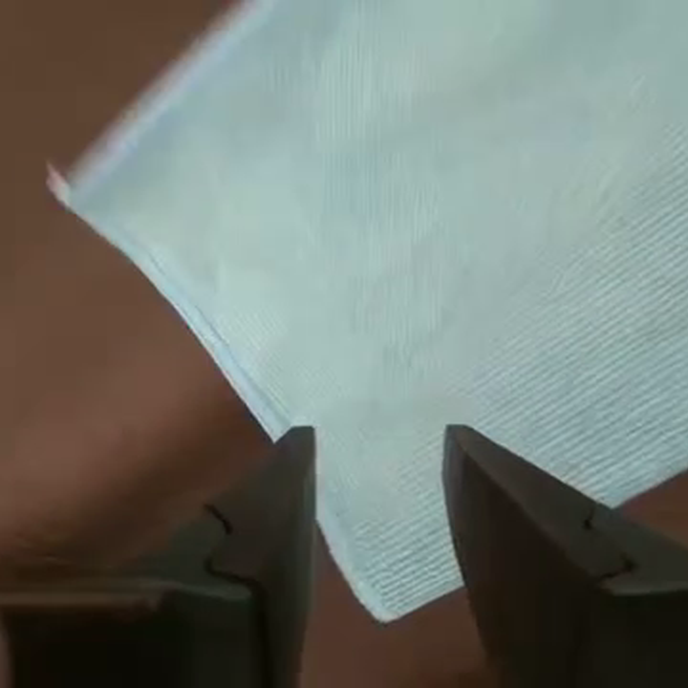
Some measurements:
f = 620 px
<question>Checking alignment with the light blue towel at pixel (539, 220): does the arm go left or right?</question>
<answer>Easy: right.</answer>
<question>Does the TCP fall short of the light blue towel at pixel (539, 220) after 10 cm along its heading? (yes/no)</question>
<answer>No.</answer>
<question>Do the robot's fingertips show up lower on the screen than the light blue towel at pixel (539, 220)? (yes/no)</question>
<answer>Yes.</answer>
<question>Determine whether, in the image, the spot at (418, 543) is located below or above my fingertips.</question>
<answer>The spot at (418, 543) appears below the fingertips in the image.</answer>
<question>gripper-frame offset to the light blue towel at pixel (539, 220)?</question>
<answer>It's 4.5 cm right, 3.2 cm up and 6.4 cm forward.</answer>
